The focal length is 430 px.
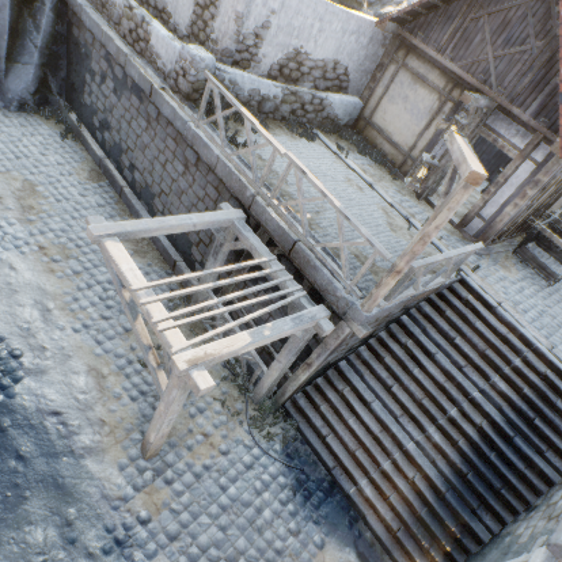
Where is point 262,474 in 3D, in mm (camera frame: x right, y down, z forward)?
(-379, 3925, 8454)

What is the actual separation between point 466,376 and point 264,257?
5329 millimetres

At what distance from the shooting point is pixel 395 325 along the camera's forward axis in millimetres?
10448

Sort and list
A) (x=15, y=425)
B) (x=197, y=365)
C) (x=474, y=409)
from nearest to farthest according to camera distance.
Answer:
(x=197, y=365) → (x=15, y=425) → (x=474, y=409)

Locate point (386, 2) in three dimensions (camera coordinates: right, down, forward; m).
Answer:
(4.99, -13.29, 22.40)

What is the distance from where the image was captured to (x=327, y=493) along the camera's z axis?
876 cm

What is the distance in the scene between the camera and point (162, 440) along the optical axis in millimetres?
7367

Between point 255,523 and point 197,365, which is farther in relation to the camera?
point 255,523

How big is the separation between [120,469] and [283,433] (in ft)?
11.2

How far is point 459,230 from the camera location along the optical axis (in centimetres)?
1266

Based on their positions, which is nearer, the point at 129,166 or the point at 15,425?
the point at 15,425

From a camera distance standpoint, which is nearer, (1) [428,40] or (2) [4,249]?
(2) [4,249]

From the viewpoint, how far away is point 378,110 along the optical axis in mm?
13870

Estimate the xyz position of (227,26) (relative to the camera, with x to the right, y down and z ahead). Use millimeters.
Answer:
(-1321, -6053, 10941)

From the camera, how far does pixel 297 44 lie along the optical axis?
39.8ft

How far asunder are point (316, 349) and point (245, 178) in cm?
405

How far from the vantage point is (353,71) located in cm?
1368

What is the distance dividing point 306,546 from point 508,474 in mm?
4354

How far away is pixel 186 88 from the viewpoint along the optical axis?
10.9 m

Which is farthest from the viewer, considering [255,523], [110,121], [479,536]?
[110,121]

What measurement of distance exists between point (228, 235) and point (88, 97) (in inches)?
322

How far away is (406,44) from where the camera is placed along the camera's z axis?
12.9 m

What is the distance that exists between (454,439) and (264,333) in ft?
17.0
